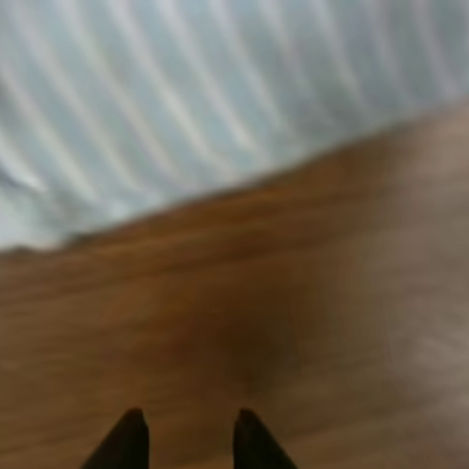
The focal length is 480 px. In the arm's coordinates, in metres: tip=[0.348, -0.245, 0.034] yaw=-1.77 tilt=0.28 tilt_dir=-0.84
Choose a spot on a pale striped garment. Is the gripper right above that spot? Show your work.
Pale striped garment: pixel (21, 121)
Where the gripper would land: (166, 345)
Offset right in the picture ≈ -0.036 m
Offset up in the picture ≈ 0.061 m
Picture right, in the arm's axes = (cos(yaw), sin(yaw)) = (cos(-1.77), sin(-1.77)) = (-0.198, -0.980)
Picture up, in the arm's axes = (-sin(yaw), cos(yaw)) = (0.980, -0.198)
Move = offset right · picture right + offset up · picture up = -0.036 · (-0.198, -0.980) + 0.061 · (0.980, -0.198) = (0.067, 0.023) m
Goal = tip + move = (0.348, -0.245) + (0.067, 0.023) = (0.415, -0.222) m
Distance to move = √(0.067² + 0.023²) = 0.071 m
Lined up (within 0.02 m)? 0.071 ≥ 0.02, so no
